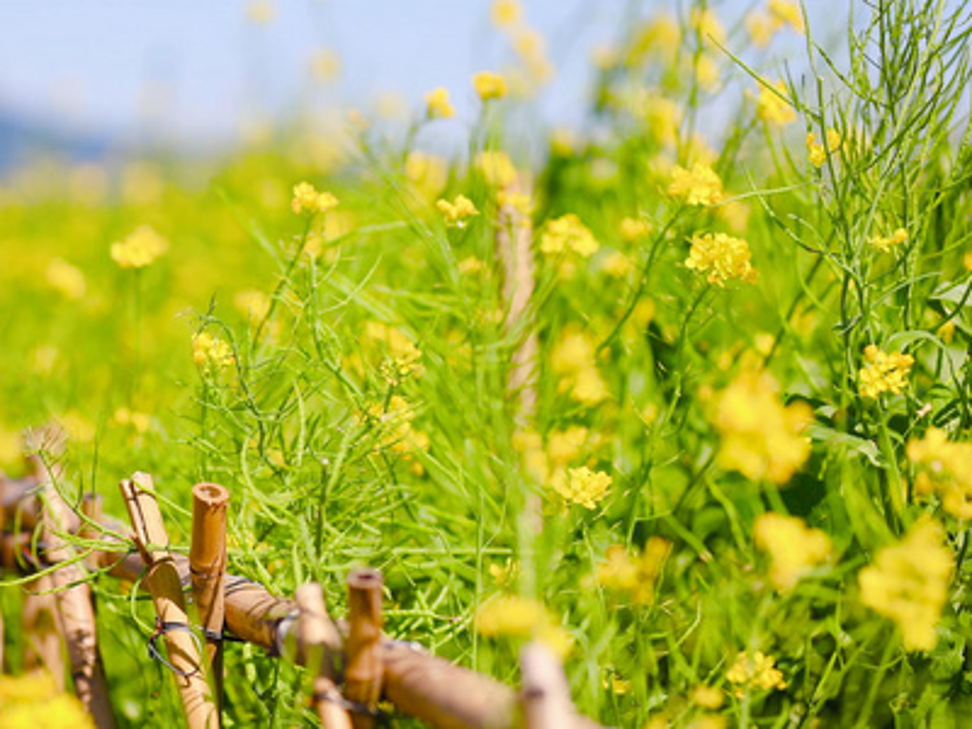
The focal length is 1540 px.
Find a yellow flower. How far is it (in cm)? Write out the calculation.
Pixel: (912, 584)
Endpoints: (905, 647), (922, 521)
Span in the image = √((922 − 905)² + (647 − 521)²) = 127 px
Physical span ≈ 7.0 cm
Distance from the camera = focal length × physical span / span in the image = 1540 × 7.0 / 127 = 84.9 cm
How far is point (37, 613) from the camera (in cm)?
127.6
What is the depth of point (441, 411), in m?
1.197
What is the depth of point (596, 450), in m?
1.150
